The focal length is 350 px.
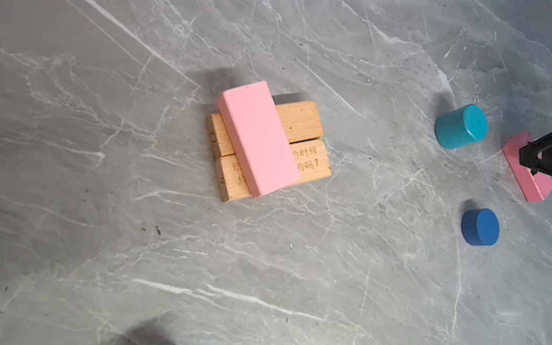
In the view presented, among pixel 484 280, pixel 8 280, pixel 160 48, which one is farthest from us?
pixel 484 280

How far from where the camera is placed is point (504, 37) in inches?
14.88

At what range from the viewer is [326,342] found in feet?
0.759

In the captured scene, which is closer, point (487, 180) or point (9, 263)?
point (9, 263)

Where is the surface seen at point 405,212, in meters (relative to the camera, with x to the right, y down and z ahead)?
(0.105, 0.031, 0.278)

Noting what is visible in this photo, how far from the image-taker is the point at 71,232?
185 millimetres

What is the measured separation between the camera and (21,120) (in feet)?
0.610

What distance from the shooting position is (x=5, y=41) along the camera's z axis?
190mm

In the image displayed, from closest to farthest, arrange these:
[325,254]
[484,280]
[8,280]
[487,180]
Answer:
1. [8,280]
2. [325,254]
3. [484,280]
4. [487,180]

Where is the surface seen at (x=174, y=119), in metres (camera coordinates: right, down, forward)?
(-0.061, -0.030, 0.218)

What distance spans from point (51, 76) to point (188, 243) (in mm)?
112

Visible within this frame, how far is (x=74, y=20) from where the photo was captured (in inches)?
8.07

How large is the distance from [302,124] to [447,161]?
6.07 inches

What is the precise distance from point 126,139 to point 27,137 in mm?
46

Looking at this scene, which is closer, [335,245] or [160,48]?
[160,48]

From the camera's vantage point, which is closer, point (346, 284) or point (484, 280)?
point (346, 284)

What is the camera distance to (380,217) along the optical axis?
0.267 m

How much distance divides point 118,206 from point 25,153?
50 millimetres

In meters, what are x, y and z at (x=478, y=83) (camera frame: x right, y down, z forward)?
(0.203, -0.083, 0.345)

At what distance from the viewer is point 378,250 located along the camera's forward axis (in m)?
0.261

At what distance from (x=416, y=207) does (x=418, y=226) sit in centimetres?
1.4

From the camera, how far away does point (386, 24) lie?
0.306 metres

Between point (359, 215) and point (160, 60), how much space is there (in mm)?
168
